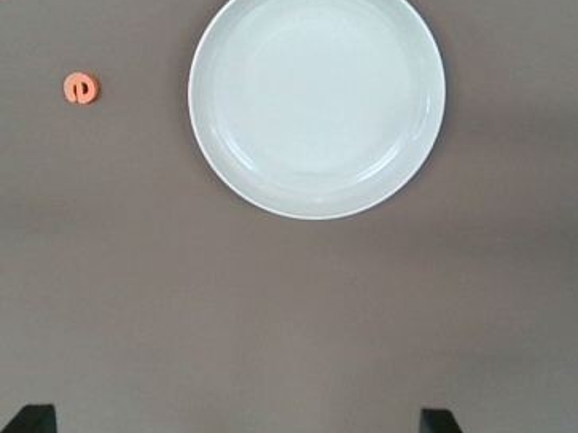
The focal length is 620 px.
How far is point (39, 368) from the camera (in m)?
0.611
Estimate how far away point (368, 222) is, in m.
0.539
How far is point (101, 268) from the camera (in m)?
0.567
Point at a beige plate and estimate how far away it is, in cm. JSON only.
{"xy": [316, 91], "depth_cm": 49.6}
